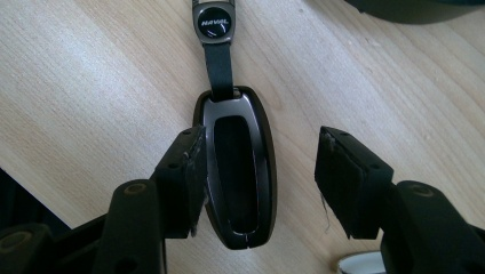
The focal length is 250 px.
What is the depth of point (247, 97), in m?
0.121
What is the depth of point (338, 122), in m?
0.143
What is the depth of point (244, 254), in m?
0.151
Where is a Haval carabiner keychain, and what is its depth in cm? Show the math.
Location: (229, 113)
Edge pixels: (206, 126), (265, 117)
Apparent span = sqrt((265 - 206)^2 + (126 - 117)^2) = 60 px
True span: about 3.0 cm
Distance = focal length * true span / apparent span = 250 * 3.0 / 60 = 12.5 cm
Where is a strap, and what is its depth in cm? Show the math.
Location: (217, 53)
Edge pixels: (216, 44), (221, 99)
Apparent span = sqrt((221 - 216)^2 + (99 - 44)^2) = 55 px
True span: about 2.6 cm
Distance = focal length * true span / apparent span = 250 * 2.6 / 55 = 11.8 cm
